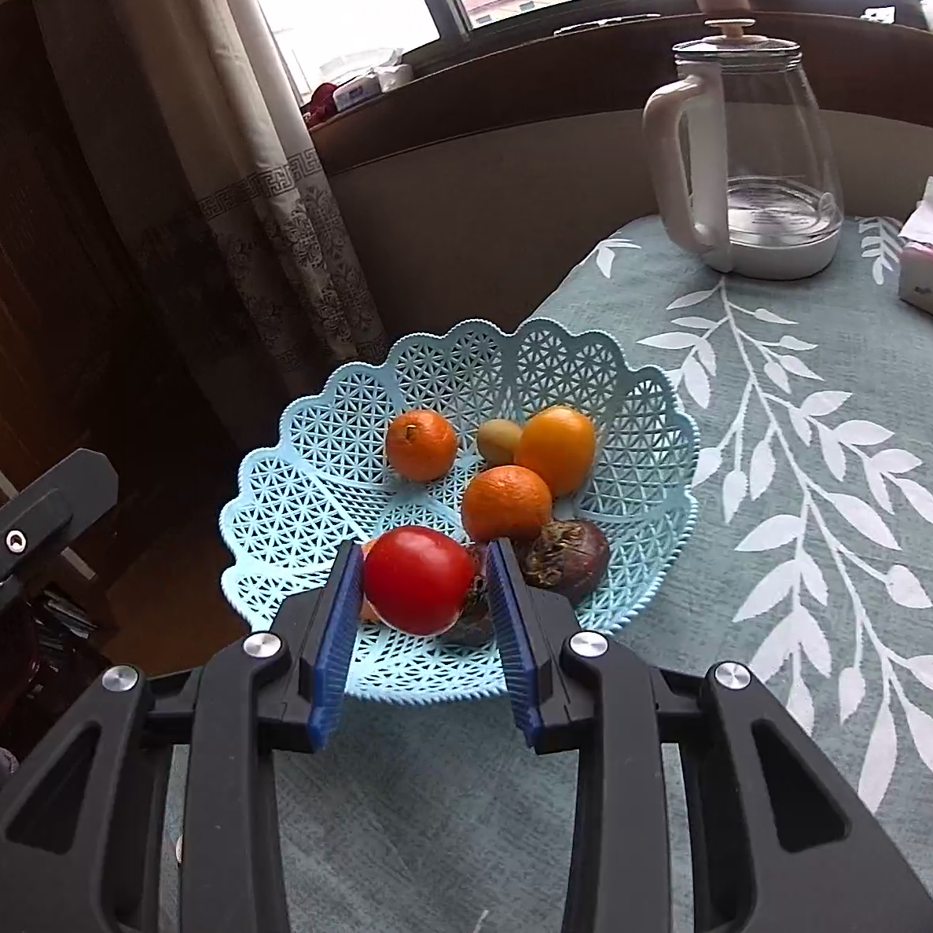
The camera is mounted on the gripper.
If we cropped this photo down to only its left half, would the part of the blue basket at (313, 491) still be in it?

Yes

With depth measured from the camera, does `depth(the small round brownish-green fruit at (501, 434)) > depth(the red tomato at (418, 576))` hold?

Yes

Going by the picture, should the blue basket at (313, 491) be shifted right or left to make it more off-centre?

Left

